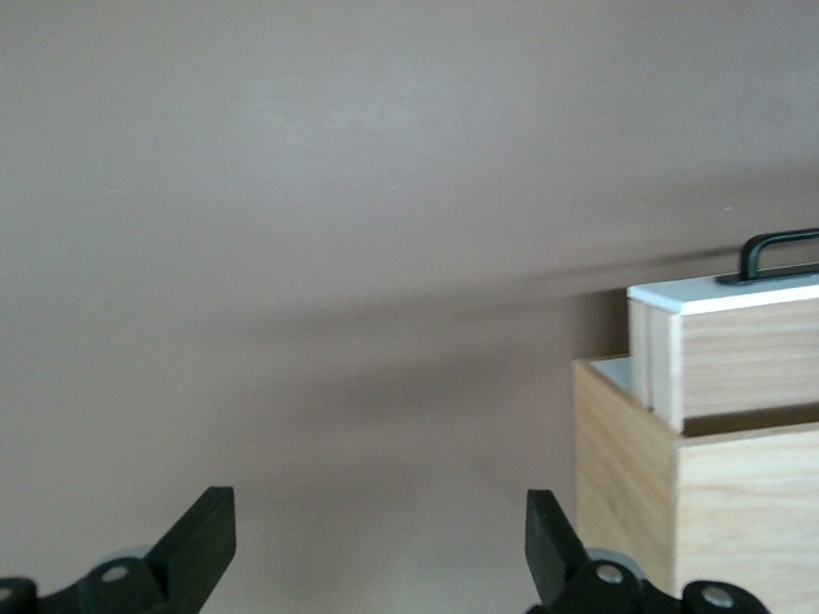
The lateral shift required before the jaws line up with the drawer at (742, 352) is 26.3 cm right.
Only counting the approach direction, the drawer is forward of the fingertip plane by 21.6 cm.
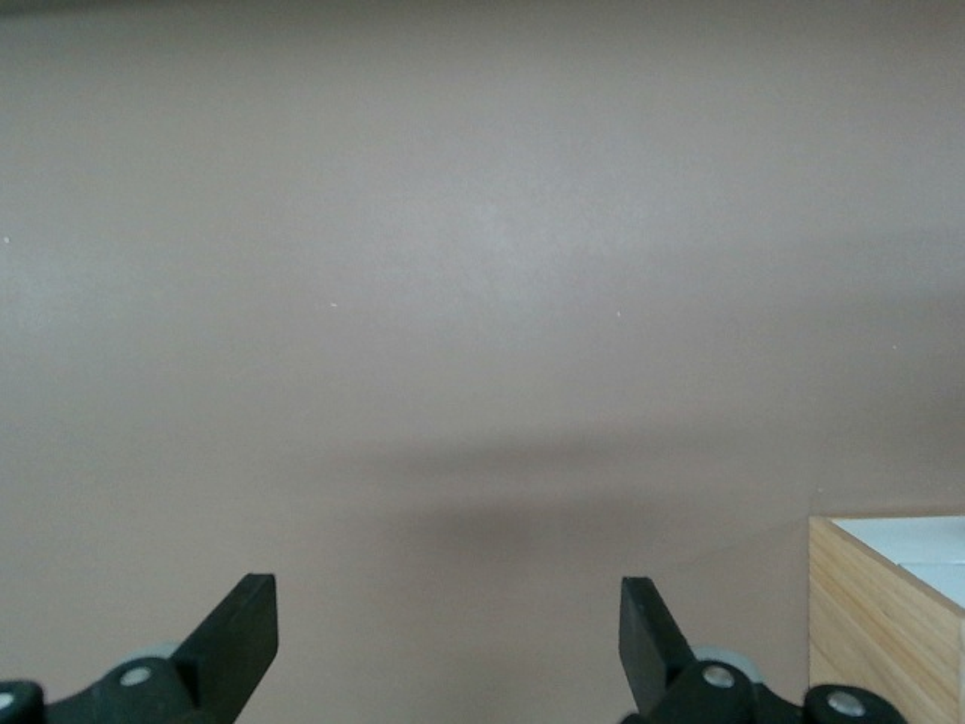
The lateral shift required before the jaws line up with the box at (882, 611) is 31.5 cm right.
Only counting the approach direction, the box at (882, 611) is forward of the fingertip plane by 27.1 cm.
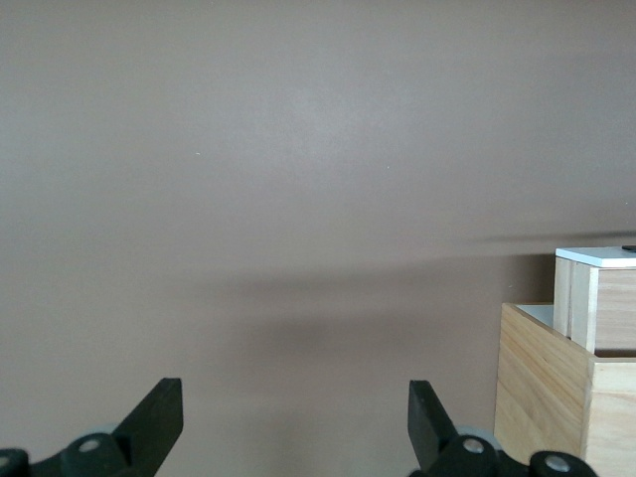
The lateral shift required before the jaws line up with the drawer at (595, 313) is 30.2 cm right.
Only counting the approach direction, the drawer at (595, 313) is forward of the fingertip plane by 24.0 cm.
